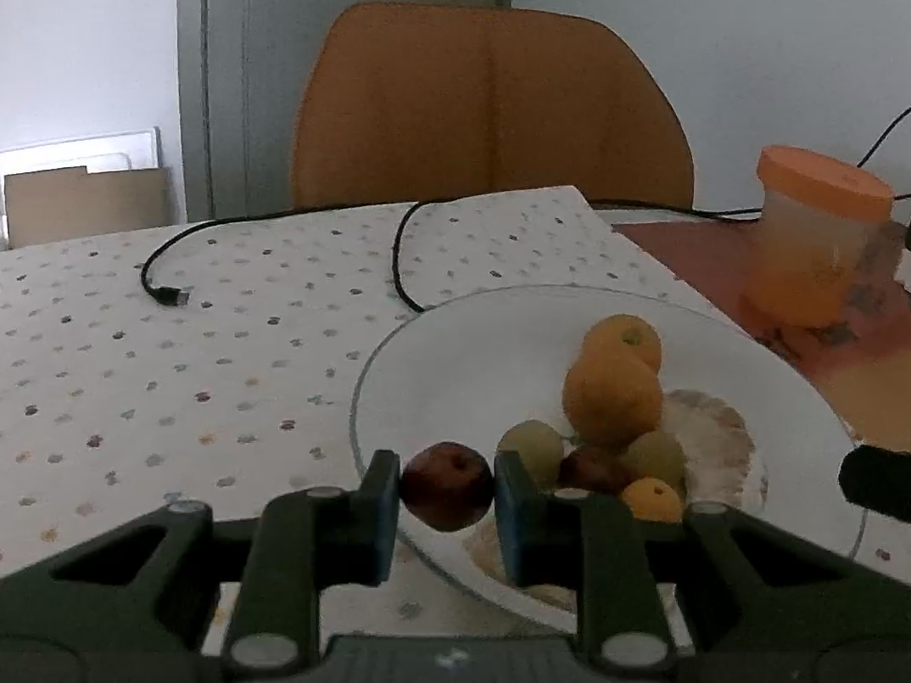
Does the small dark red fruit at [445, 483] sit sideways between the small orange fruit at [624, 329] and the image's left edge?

yes

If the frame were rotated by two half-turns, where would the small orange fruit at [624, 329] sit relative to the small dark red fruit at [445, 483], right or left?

right

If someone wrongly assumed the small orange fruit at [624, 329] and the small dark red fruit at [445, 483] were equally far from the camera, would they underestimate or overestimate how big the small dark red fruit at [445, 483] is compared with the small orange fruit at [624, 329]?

overestimate

